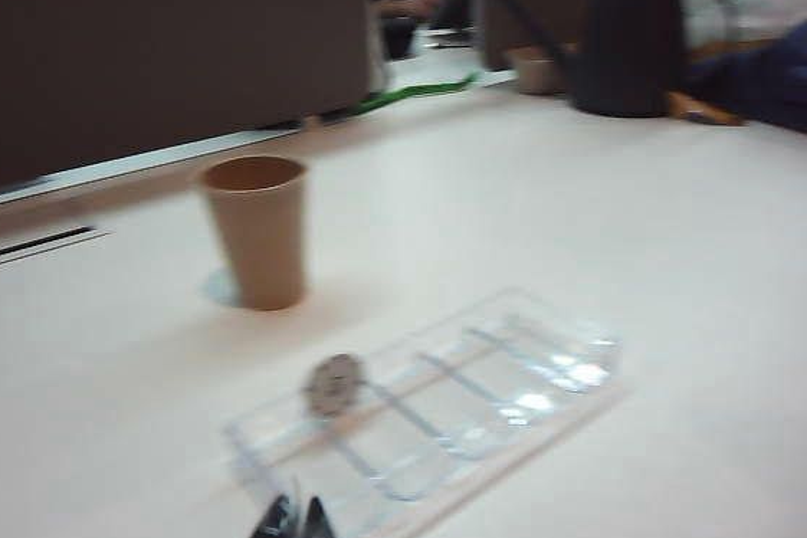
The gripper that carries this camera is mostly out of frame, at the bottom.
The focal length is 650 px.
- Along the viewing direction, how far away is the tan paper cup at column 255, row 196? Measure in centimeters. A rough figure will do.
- It's about 40 centimeters away.
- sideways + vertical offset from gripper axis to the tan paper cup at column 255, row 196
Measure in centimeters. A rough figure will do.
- It's 6 centimeters left and 8 centimeters down.
